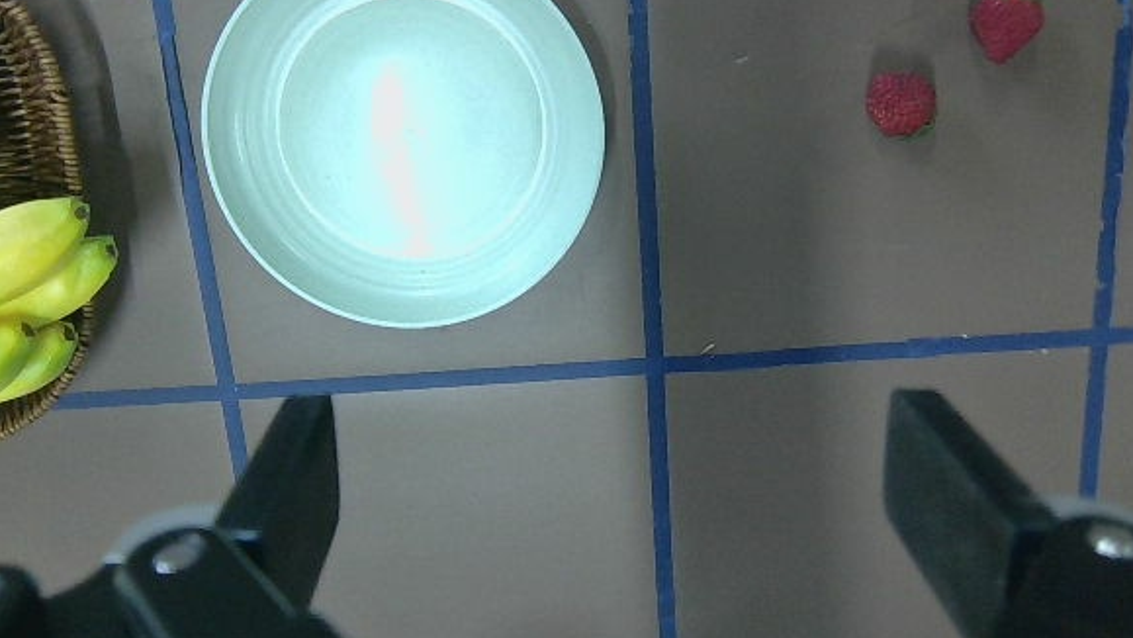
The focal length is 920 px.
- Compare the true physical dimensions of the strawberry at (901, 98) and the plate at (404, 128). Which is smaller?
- The strawberry.
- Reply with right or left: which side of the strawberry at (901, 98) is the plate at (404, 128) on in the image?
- Left.
